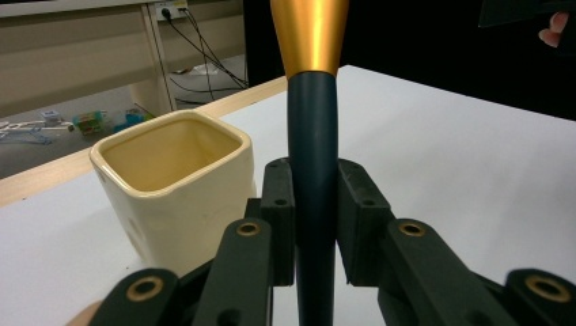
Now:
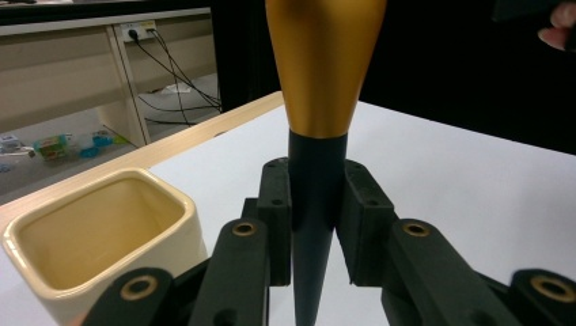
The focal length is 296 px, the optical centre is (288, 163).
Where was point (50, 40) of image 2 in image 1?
[90, 17]
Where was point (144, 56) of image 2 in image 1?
[176, 35]
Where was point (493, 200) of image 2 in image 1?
[528, 169]
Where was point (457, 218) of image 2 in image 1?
[489, 183]
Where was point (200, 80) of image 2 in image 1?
[227, 62]
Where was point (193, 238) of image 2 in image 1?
[249, 166]
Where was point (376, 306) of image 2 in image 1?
hidden
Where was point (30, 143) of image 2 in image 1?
[69, 118]
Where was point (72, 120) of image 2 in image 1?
[106, 98]
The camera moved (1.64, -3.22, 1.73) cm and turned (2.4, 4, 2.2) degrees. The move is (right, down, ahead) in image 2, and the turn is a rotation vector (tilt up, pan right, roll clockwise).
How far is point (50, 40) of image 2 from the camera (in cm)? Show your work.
In image 1: (90, 17)
Lens distortion: small
Corrected for the turn = (90, 17) rotated by (-2.4, -4, -2.2) degrees = (57, 33)
Disparity in x = 57 - 50 = 7 px, too small to triangulate
Depth ≈ 118.6 cm
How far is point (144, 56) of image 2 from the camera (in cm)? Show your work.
In image 1: (176, 35)
Lens distortion: small
Corrected for the turn = (176, 35) rotated by (-2.4, -4, -2.2) degrees = (149, 51)
Disparity in x = 149 - 144 = 5 px, too small to triangulate
Depth ≈ 149.0 cm
